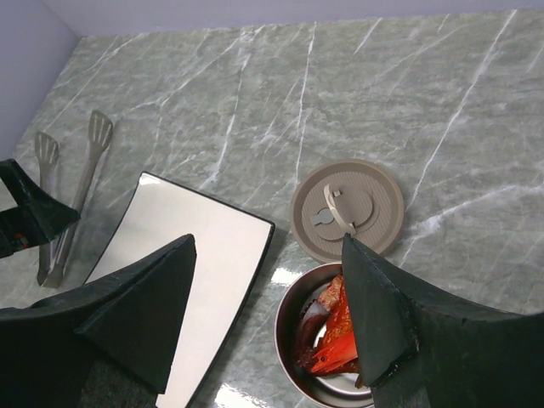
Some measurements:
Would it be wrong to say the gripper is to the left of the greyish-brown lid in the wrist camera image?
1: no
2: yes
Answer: 1: no
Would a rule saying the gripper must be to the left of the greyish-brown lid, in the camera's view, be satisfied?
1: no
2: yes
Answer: 2: yes
